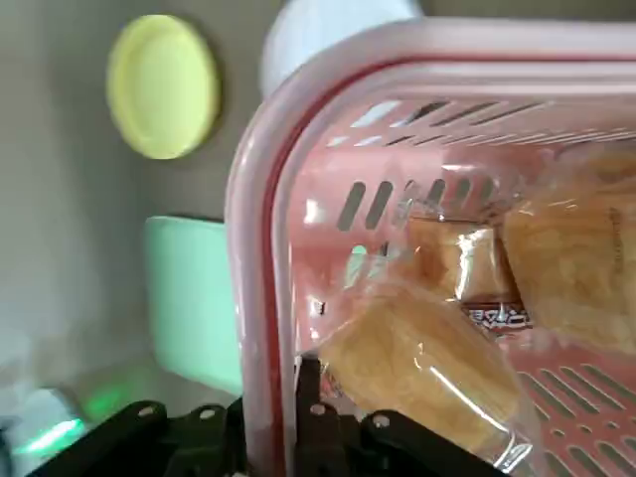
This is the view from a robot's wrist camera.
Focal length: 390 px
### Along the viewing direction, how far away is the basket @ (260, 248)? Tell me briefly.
Approximately 9 cm.

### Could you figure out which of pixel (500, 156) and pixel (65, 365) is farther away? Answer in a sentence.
Pixel (65, 365), it's more distant.

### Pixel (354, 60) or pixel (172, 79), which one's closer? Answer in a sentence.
Pixel (354, 60) is closest.

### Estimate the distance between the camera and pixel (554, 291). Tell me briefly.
Roughly 27 cm.

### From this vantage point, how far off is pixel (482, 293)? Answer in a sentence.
It's about 29 cm away.

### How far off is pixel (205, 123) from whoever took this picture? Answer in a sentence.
It's roughly 51 cm from the lens.

